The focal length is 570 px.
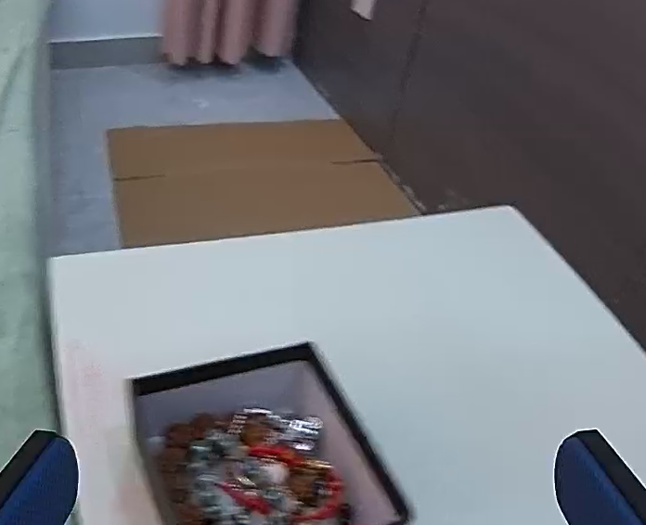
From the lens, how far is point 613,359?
1.390ft

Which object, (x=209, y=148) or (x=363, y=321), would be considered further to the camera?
(x=209, y=148)

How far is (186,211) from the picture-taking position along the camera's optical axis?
47.31 inches

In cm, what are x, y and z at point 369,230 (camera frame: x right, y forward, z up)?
(4.1, 50.0, 2.8)

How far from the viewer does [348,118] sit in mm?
1601

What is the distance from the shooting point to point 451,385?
1.255 feet

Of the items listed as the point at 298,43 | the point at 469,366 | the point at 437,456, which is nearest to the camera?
the point at 437,456

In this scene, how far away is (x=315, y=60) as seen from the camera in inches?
68.79

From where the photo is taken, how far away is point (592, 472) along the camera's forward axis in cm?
8.9

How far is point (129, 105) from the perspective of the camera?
1.52 meters

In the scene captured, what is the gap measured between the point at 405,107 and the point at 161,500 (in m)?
1.23

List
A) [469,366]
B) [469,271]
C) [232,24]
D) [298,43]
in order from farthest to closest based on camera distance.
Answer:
[298,43]
[232,24]
[469,271]
[469,366]

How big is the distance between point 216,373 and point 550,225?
0.83m

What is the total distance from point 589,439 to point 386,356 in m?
0.30

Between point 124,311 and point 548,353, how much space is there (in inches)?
12.49

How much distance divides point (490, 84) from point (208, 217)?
0.64 metres

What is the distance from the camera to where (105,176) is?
1.25 meters

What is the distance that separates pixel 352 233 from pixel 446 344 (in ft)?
0.44

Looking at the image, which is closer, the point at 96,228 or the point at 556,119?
the point at 556,119

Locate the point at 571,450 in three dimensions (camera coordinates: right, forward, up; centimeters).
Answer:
(4.8, 9.9, -3.6)

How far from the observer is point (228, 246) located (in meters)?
0.45

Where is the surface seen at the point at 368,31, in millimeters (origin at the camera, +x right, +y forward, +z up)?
(122, 1439, 618)

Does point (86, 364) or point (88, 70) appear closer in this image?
point (86, 364)
